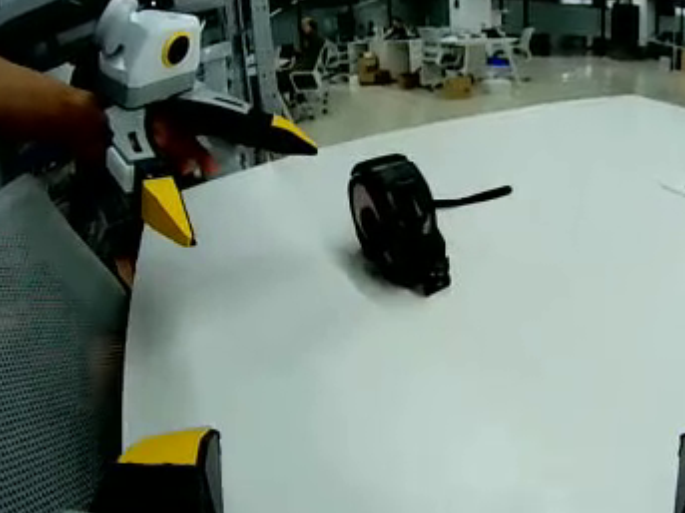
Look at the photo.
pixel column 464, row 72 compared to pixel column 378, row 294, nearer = pixel column 378, row 294
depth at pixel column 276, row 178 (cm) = 60
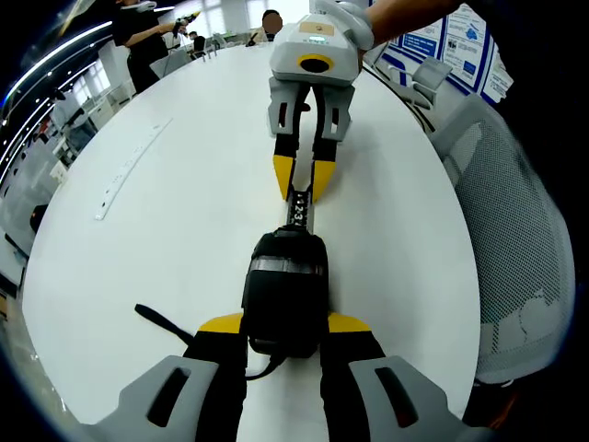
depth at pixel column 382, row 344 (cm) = 15
